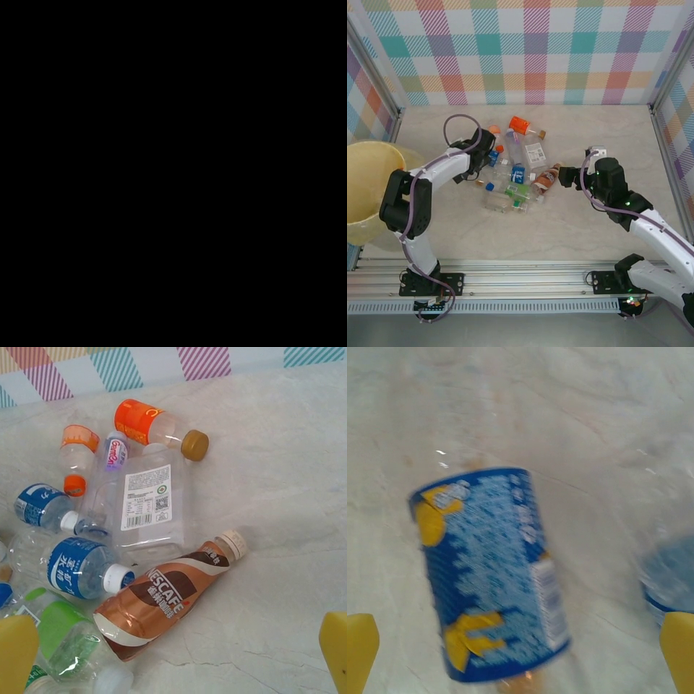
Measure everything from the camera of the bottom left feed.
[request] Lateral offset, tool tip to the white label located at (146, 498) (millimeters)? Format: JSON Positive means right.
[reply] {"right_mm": -34}
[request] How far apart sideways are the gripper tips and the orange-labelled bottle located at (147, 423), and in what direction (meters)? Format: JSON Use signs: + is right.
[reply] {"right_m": -0.039}
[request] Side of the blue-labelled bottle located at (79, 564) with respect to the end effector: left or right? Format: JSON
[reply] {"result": "left"}
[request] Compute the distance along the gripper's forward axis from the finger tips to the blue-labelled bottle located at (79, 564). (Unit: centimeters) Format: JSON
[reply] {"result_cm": 17.5}
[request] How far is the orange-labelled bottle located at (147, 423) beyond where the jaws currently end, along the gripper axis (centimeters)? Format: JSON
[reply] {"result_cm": 35.2}
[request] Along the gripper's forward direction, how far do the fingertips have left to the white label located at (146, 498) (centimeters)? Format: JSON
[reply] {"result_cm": 24.0}
